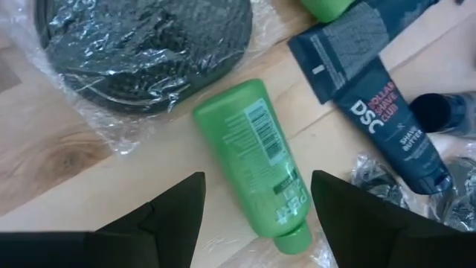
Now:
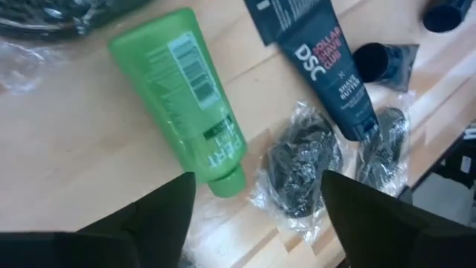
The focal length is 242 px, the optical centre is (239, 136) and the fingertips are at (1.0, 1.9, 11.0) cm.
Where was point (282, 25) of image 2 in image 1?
[337, 85]
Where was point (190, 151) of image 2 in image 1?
[259, 205]
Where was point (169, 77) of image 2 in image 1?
[244, 138]
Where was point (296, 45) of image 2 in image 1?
[351, 101]
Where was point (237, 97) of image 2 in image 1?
[299, 152]
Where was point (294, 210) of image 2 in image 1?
out of view
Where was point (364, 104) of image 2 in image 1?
[431, 155]
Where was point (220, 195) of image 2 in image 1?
[285, 251]
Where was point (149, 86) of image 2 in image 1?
[226, 147]
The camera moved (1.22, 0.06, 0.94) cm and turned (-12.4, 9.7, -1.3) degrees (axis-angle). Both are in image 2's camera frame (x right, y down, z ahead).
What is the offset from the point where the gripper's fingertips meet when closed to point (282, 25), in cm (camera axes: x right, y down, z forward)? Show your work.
Same point in image 1: (337, 85)
Lens distortion: small
With the camera's turn undone = (337, 85) rotated by (12.4, -9.7, 1.3) degrees = (299, 33)
Parallax in x = 299 − 282 = 17 px
Pixels from centre = 299 − 239 = 60 px
Depth = (focal length × move right − pixels from centre × move ahead) ÷ parallax = (242 × 1.22 − 60 × 0.94) ÷ 17 = (295.24 − 56.4) ÷ 17 = 238.84 ÷ 17 = 14.0 cm
Right of the camera = (x − centre x) × depth ÷ focal length = (282 − 239) × 14.0 ÷ 242 = 2.5 cm
Down from the camera = (y − centre y) × depth ÷ focal length = (25 − 136) × 14.0 ÷ 242 = -6.4 cm
From the fingertips = (right, down, depth) − fingertips = (2.5, -6.4, 14.0) − (1.0, 1.9, 11.0) = (1.5, -8.3, 3.0) cm
Between the fingers? no
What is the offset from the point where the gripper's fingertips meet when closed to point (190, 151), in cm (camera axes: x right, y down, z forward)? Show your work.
Same point in image 1: (259, 205)
Lens distortion: small
With the camera's turn undone = (259, 205) rotated by (12.4, -9.7, 1.3) degrees = (217, 151)
Parallax in x = 217 − 190 = 27 px
Pixels from centre = 217 − 239 = -22 px
Depth = (focal length × move right − pixels from centre × move ahead) ÷ parallax = (242 × 1.22 − (-22) × 0.94) ÷ 27 = (295.24 − (-20.68)) ÷ 27 = 315.92 ÷ 27 = 11.7 cm
Right of the camera = (x − centre x) × depth ÷ focal length = (190 − 239) × 11.7 ÷ 242 = -2.4 cm
Down from the camera = (y − centre y) × depth ÷ focal length = (151 − 136) × 11.7 ÷ 242 = 0.7 cm
From the fingertips = (right, down, depth) − fingertips = (-2.4, 0.7, 11.7) − (1.0, 1.9, 11.0) = (-3.4, -1.2, 0.7) cm
Between the fingers? maybe
